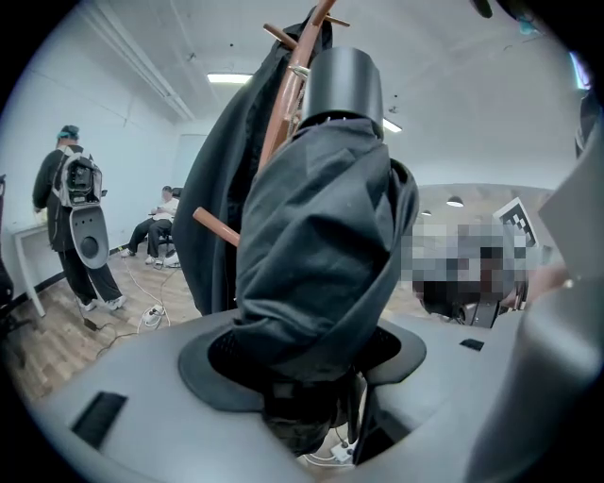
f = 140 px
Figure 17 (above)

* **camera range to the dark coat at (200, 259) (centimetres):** 26.9
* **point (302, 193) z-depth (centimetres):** 6.1
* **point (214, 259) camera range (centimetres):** 25.9
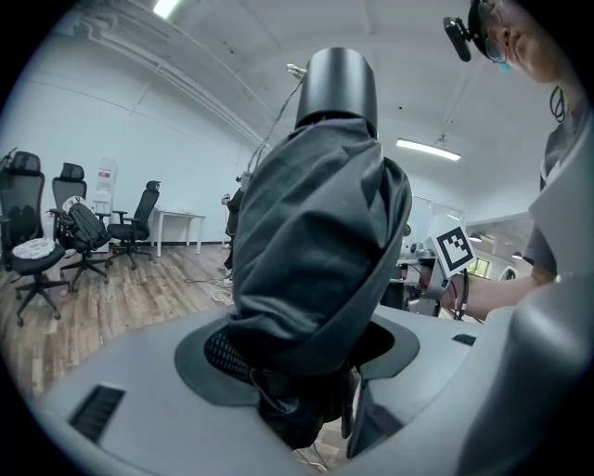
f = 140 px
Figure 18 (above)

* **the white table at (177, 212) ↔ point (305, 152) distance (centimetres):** 304.0
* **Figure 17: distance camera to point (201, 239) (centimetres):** 25.6
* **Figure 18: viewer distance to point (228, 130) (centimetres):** 272.9
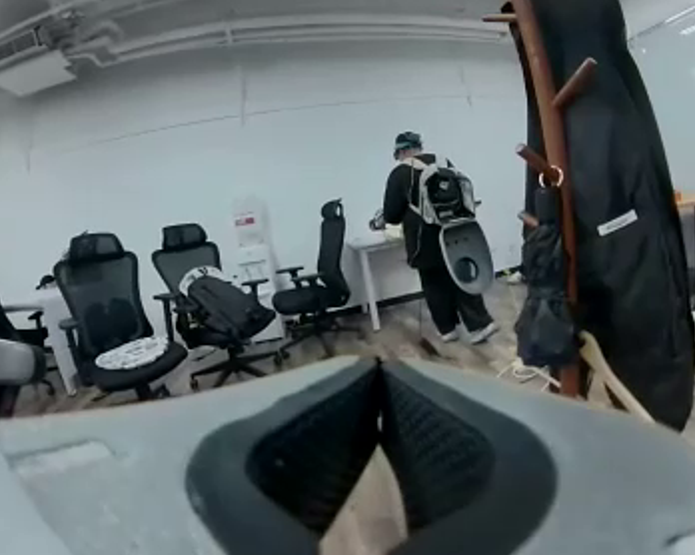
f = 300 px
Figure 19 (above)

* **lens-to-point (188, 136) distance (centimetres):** 270.8
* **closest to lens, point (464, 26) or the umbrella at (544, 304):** umbrella at (544, 304)
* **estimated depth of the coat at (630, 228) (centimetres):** 33.4
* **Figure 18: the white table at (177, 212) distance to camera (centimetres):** 210.3
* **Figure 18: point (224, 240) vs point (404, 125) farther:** point (224, 240)
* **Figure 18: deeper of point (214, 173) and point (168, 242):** point (214, 173)
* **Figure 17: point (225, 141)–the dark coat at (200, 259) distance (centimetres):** 24.8
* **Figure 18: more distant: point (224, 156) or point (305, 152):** point (224, 156)
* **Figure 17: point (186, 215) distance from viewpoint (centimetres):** 24.0
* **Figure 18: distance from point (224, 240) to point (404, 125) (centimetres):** 530.4
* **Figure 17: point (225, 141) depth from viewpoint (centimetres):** 21.8
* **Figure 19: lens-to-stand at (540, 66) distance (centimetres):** 36.0
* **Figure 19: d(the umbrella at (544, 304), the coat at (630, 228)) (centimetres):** 17.4
